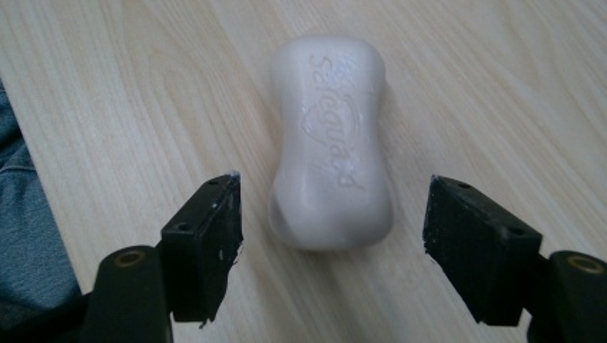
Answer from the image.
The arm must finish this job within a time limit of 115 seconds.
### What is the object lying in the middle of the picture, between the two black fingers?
It is a white bar of soap with lettering pressed into it.

### what is distance of the point at <29, 236> to the camera
Give it in centimeters.
Looking through the camera, the point at <29, 236> is about 21.1 cm away.

### What is the distance between the camera and the soap at <331, 143> (centimeters)?
The soap at <331, 143> is at a depth of 12.0 cm.

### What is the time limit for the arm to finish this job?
The time limit is 115 seconds.

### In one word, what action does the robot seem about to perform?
Grasping

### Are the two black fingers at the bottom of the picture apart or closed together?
Apart, not touching

### Is the camera more than 4 cm away from the spot at <202, 272>?
yes

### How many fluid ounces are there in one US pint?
16 fluid ounces

